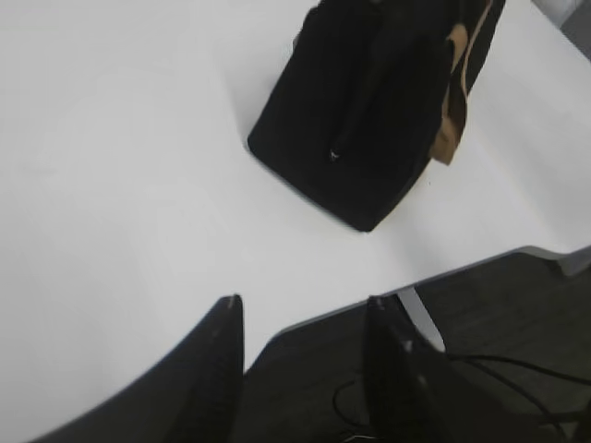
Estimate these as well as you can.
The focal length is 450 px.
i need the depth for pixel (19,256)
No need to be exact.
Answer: 0.30 meters
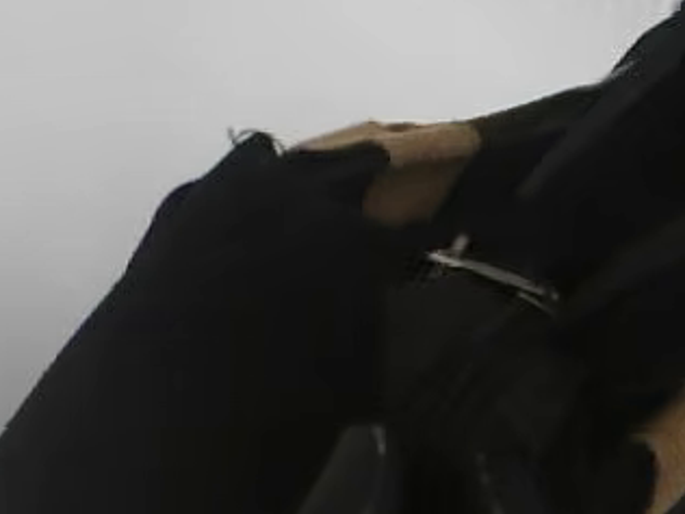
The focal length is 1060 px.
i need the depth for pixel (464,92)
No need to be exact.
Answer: 0.49 meters
